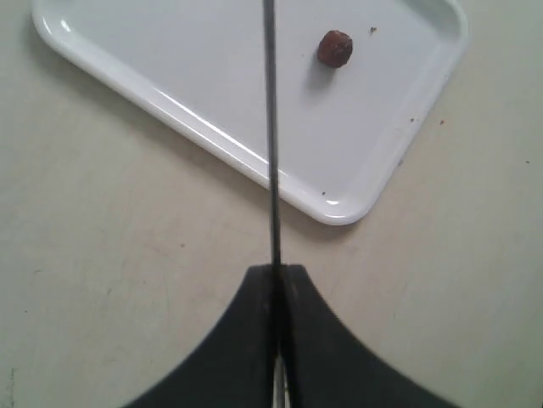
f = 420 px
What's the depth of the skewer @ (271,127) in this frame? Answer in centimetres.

29.1 cm

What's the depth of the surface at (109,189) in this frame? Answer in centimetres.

27.4 cm

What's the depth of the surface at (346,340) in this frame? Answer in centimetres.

7.8 cm

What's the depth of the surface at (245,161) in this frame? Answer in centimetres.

28.3 cm

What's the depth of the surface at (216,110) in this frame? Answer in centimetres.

28.6 cm

